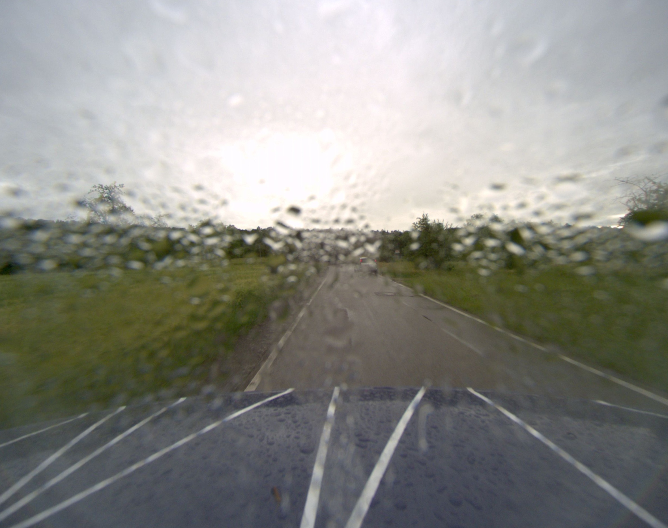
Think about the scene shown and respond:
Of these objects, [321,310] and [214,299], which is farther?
[321,310]

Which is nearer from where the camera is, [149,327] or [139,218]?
[149,327]

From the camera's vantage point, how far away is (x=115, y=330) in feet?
14.5

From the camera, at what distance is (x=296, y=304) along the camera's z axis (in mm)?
9141

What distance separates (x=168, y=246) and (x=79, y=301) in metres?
65.6

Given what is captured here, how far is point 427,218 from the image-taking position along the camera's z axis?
24.5 meters

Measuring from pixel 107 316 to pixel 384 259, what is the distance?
3979 cm

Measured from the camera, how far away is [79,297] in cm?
928

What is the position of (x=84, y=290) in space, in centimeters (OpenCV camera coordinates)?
(-1047, 111, 1106)

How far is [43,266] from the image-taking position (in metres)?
31.4

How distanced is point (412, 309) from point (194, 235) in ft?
230

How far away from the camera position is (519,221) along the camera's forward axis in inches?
995

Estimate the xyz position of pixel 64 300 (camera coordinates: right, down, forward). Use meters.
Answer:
(-8.69, 1.18, 8.53)

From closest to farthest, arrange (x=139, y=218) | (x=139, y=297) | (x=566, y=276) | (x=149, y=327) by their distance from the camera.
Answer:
(x=149, y=327), (x=139, y=297), (x=566, y=276), (x=139, y=218)

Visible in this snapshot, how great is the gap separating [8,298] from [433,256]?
24339 mm

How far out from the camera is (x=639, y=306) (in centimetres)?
708

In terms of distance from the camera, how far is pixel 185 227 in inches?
2575

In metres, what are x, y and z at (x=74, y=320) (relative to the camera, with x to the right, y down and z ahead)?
(-5.48, 1.18, 5.59)

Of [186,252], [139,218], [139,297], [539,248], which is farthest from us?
[186,252]

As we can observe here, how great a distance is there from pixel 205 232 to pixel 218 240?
3.69m

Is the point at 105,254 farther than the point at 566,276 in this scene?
Yes

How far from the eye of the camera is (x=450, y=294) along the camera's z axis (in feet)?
28.0

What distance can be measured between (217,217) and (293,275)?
64.8 metres
